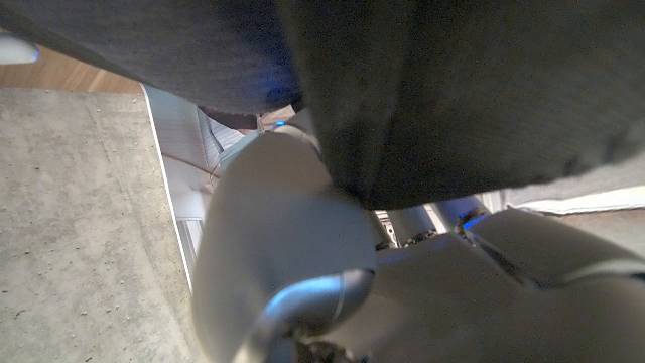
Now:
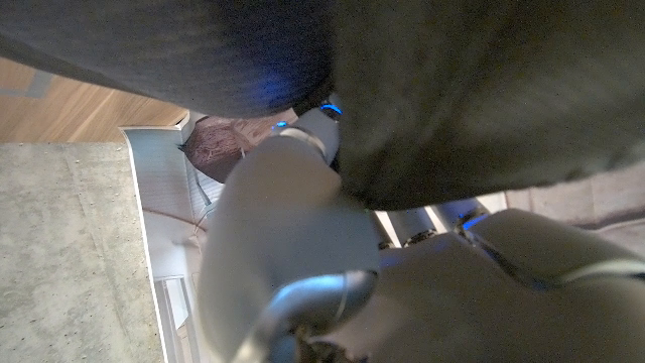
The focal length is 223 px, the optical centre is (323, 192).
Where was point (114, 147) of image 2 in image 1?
[129, 99]
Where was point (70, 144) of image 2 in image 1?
[90, 93]
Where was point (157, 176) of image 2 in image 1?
[173, 125]
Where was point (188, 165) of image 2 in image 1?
[201, 115]
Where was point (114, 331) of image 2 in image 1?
[144, 264]
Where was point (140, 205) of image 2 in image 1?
[160, 152]
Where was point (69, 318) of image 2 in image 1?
[106, 249]
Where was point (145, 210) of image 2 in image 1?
[165, 155]
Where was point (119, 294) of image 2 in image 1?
[146, 234]
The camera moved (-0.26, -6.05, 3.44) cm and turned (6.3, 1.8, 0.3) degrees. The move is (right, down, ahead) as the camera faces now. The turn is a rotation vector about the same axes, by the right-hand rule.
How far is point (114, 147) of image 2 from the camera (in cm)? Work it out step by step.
Same point in image 1: (129, 99)
Lens distortion: small, but non-square pixels can throw off triangulation
Depth by eye ≈ 62.5 cm
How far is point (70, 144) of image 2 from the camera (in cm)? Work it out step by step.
Same point in image 1: (90, 93)
Lens distortion: small, but non-square pixels can throw off triangulation
Depth by eye ≈ 55.2 cm
